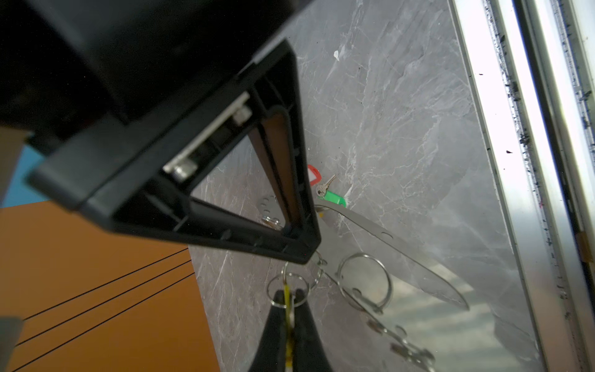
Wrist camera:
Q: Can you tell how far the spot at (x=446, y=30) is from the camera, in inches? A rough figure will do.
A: ~9 in.
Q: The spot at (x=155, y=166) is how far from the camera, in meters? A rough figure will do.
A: ~0.05 m.
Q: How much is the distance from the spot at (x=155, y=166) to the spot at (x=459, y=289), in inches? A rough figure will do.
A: ~13 in.
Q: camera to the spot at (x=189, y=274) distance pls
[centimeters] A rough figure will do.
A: ~63 cm.
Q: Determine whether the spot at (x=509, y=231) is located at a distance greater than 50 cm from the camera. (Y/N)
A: N.
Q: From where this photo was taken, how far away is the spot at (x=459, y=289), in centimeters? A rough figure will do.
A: ~25 cm.
